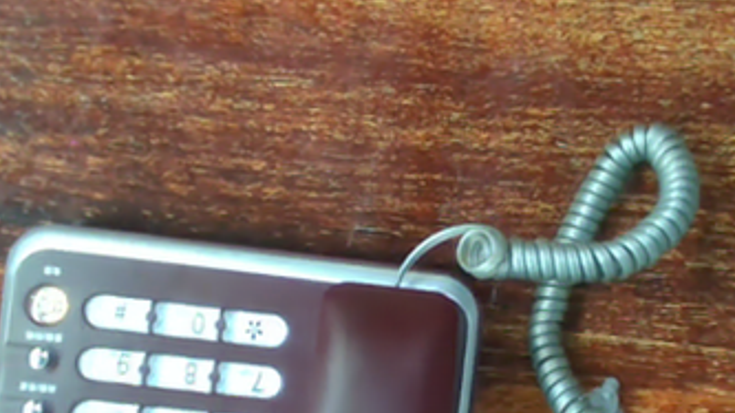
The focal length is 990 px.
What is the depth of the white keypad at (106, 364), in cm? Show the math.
Physical size: about 2.1 cm
Endpoints: (78, 361), (139, 369)
Apparent size = sqrt((139 - 78)^2 + (369 - 361)^2) = 62 px
Distance from the camera = focal length * physical size / apparent size = 990 * 2.1 / 62 = 33.5 cm
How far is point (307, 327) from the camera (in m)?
0.34
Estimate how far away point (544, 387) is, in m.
0.37
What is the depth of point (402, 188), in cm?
37.1
